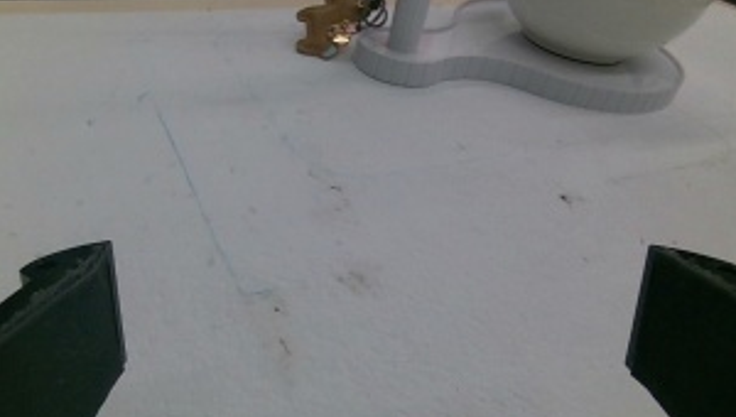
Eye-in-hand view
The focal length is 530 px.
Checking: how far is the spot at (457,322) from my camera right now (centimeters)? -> ~19.4 cm.
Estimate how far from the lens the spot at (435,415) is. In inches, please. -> ~6.4 in.
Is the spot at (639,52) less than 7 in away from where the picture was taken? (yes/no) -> No.
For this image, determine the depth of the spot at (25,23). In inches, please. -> ~12.2 in.
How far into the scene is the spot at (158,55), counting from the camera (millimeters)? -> ~308 mm.
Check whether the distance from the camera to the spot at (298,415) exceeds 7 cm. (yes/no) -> Yes.
